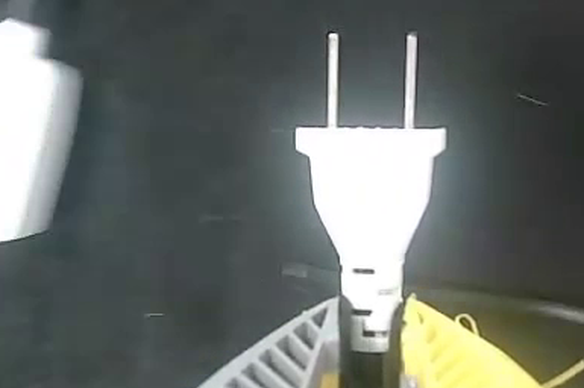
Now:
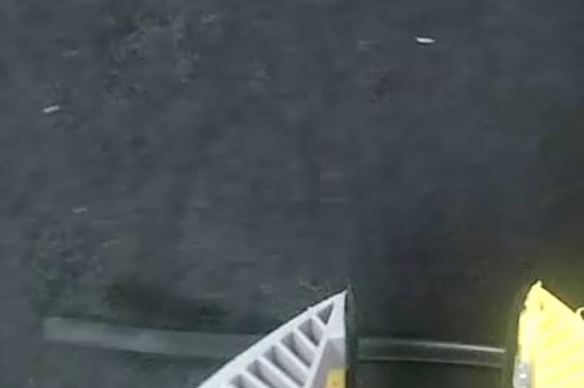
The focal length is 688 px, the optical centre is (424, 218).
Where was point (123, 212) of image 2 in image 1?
hidden
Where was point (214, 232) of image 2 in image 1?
hidden
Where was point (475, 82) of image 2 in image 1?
[551, 121]
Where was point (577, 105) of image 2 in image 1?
out of view
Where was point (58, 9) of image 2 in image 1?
[275, 69]
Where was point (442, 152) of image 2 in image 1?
[526, 168]
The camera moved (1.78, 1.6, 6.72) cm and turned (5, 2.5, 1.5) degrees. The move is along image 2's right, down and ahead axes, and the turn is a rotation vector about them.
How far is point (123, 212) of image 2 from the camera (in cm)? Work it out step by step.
In image 1: hidden, so can't triangulate
Estimated depth ≈ 13.4 cm
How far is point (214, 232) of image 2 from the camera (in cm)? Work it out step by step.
In image 1: hidden, so can't triangulate
Estimated depth ≈ 13.5 cm
